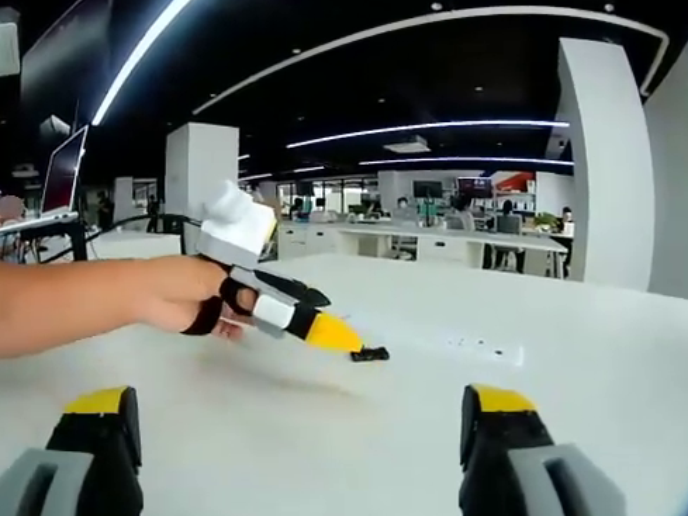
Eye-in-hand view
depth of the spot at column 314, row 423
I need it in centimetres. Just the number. 20.0
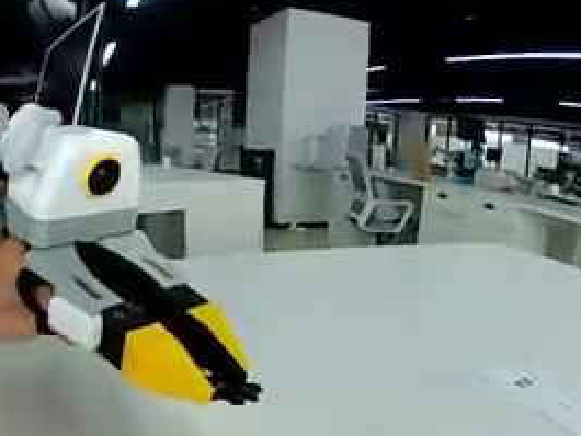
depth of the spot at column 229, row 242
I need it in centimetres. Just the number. 213.8
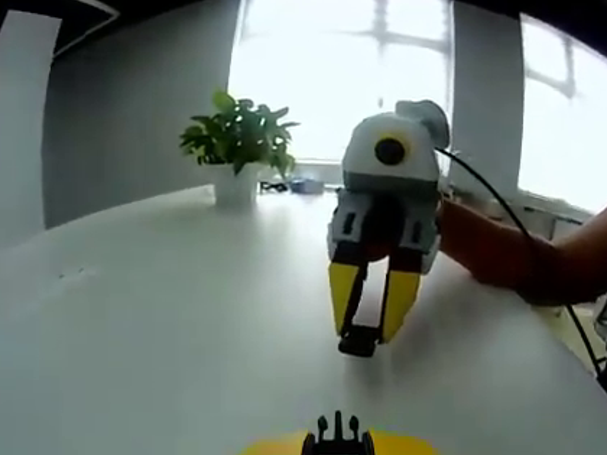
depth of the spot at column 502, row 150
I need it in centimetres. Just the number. 200.7
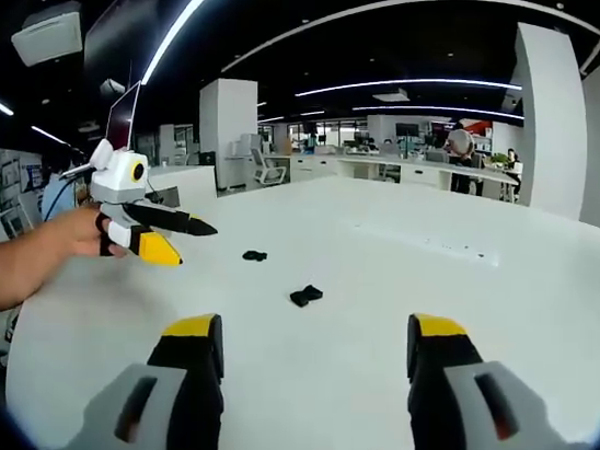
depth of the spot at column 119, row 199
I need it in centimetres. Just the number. 22.2
